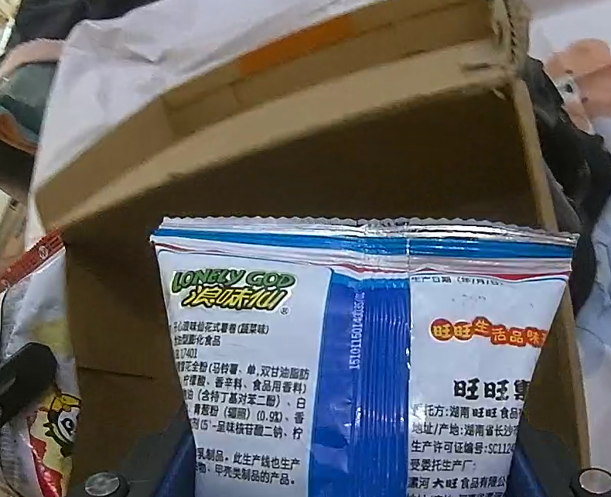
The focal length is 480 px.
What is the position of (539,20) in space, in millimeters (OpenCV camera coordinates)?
(203, -206, 352)

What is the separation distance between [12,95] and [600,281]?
2.094 feet

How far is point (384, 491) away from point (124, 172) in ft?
1.079

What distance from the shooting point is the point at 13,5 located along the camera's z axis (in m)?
2.475

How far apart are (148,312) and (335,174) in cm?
19.7

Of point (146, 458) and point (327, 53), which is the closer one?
point (146, 458)

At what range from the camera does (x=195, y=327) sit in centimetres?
9.8

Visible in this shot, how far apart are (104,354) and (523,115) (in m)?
0.285

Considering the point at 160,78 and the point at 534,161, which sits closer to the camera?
the point at 534,161

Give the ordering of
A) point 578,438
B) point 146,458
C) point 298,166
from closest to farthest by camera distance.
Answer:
point 146,458 → point 578,438 → point 298,166

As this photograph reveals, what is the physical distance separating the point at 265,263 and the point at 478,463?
0.060 meters

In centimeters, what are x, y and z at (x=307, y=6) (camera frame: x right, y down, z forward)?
(-0.3, -30.9, 55.4)

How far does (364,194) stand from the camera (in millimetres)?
239

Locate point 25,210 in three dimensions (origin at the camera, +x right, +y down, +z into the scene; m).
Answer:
(-1.578, -0.222, 2.338)

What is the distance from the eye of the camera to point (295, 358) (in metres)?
0.091

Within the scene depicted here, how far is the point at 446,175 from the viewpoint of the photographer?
0.721ft

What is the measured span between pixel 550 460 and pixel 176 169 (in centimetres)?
19.9

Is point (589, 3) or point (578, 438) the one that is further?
point (589, 3)

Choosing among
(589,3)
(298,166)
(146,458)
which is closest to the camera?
(146,458)

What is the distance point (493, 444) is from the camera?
0.082 meters

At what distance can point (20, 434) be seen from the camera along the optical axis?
0.157m

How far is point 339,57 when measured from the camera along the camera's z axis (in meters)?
0.340

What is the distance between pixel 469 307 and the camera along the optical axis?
91mm
